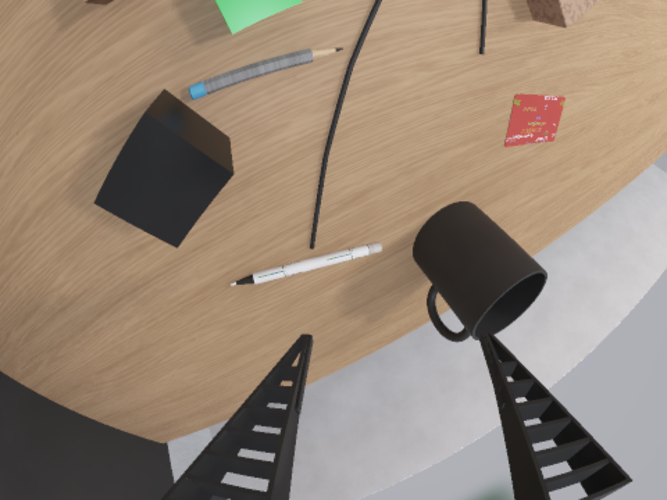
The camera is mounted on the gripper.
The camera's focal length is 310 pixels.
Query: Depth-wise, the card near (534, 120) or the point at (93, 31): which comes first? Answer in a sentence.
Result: It looks like the point at (93, 31) is nearer.
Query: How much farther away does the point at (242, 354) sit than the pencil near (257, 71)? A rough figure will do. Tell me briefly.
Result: About 17cm.
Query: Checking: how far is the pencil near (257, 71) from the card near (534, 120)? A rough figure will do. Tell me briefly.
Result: 25cm or so.
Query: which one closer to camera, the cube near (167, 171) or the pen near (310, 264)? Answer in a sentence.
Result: It's the cube.
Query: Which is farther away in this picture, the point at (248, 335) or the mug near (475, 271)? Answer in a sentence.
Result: The point at (248, 335) sits farther back.
